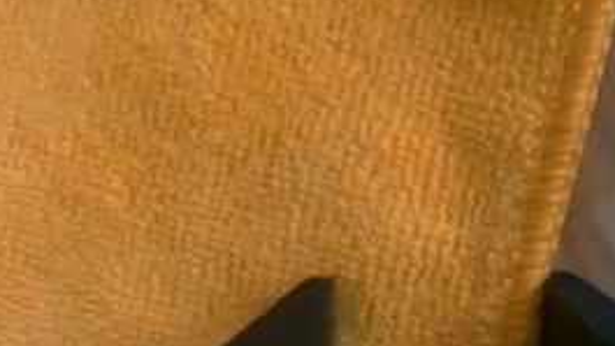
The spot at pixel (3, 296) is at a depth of 13 cm.
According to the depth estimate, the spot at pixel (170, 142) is 12 cm from the camera.
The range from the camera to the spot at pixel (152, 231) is 12 cm.
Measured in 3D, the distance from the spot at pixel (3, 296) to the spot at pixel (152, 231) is 3 cm.
